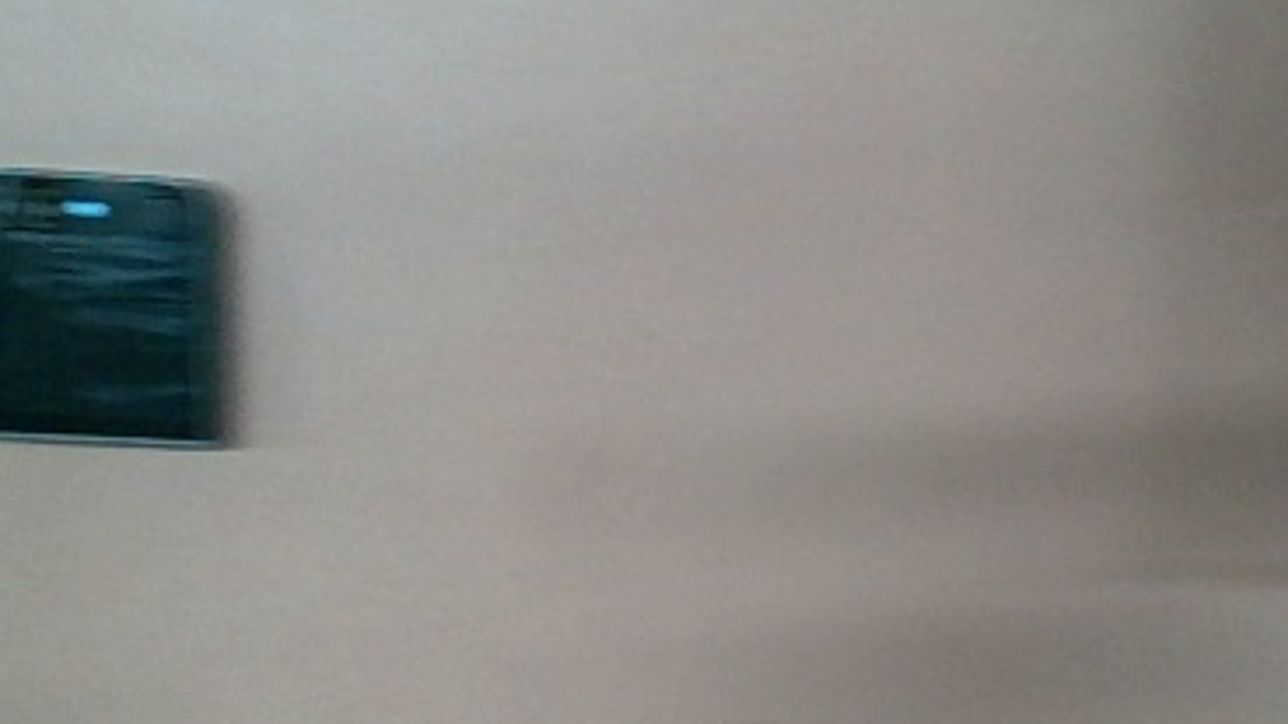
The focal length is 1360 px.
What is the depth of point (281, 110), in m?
0.417
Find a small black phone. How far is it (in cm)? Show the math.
Position in the image: (96, 264)
Opposite edges: (99, 176), (99, 442)
Span in the image = 442 − 176 = 266 px
Physical span ≈ 8.4 cm
Depth = focal length × physical span ÷ span in the image = 1360 × 8.4 ÷ 266 = 42.9 cm
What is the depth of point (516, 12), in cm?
41.7
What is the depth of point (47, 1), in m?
0.406
